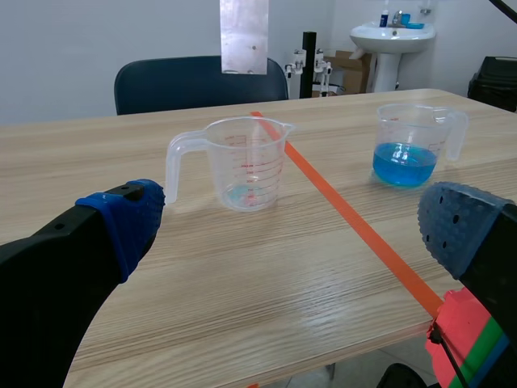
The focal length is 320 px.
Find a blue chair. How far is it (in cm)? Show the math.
Pixel: (199, 81)
Edge pixels: (114, 89), (285, 73)
Size in pixels = √((285 - 114)² + (89 - 73)²) = 172 px
Actual size ≈ 41.0 cm
Depth = focal length · actual size / size in pixels = 320 · 41.0 / 172 = 76.3 cm
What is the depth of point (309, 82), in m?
1.275
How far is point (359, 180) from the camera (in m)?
0.436
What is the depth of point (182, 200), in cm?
39.1
